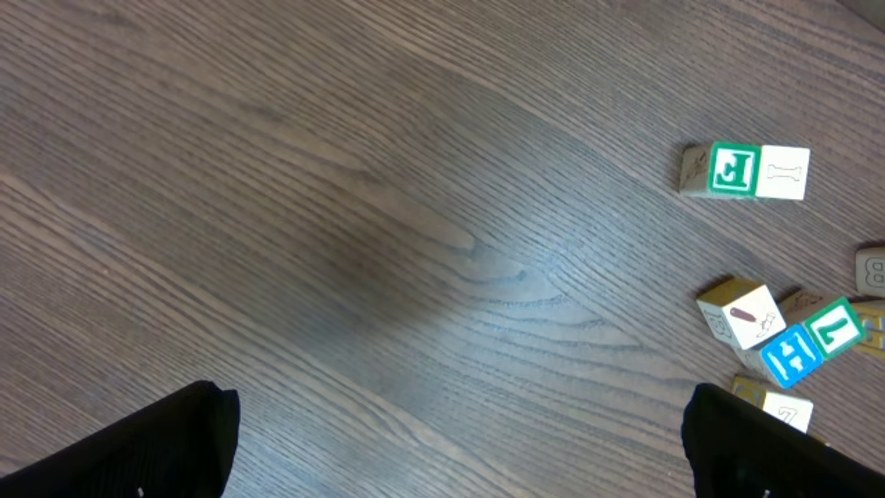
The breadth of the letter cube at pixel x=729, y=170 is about 30 millimetres.
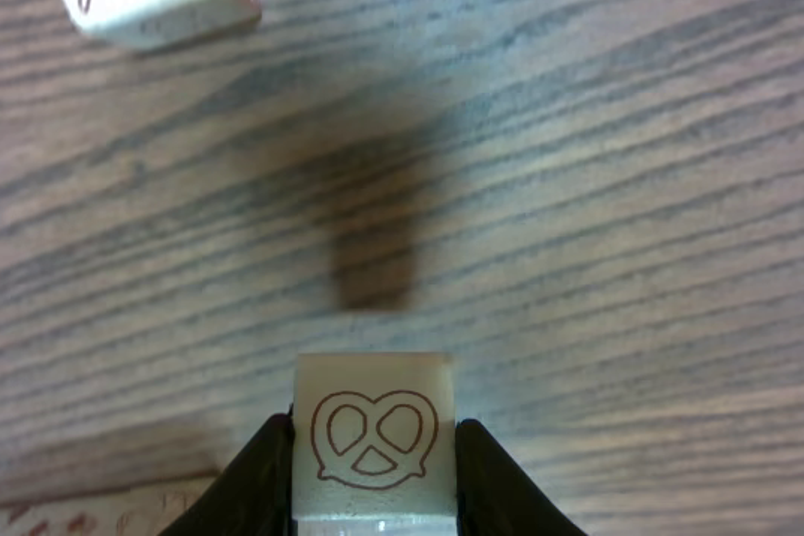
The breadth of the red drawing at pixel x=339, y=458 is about 15 millimetres.
